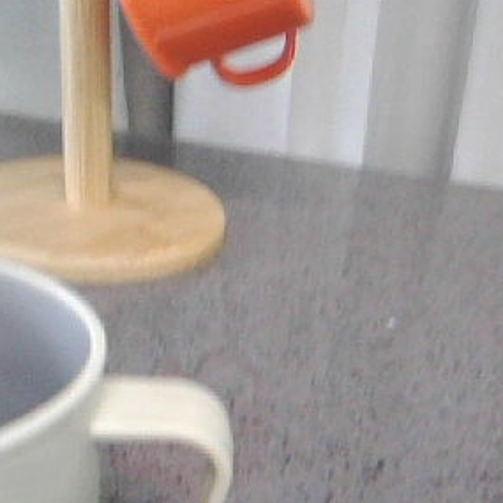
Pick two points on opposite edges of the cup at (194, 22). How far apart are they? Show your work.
True size ≈ 7.5 cm
Opposite edges: (129, 22), (309, 22)
Size in the image = 309 - 129 = 180 px
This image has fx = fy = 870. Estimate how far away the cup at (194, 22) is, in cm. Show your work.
Depth = focal length · true size / size in the image = 870 · 7.5 / 180 = 36.2 cm
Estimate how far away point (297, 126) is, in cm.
56.2
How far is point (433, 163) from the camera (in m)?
0.58
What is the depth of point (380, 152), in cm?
57.4
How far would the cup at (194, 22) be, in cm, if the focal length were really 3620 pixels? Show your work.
Depth = focal length · true size / size in the image = 3620 · 7.5 / 180 = 150.8 cm
